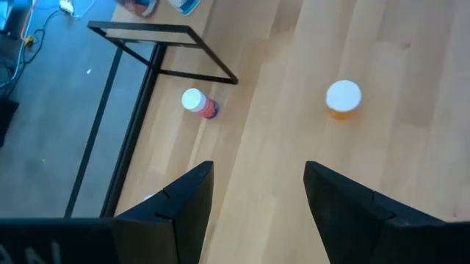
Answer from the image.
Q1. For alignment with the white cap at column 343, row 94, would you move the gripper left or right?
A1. Right.

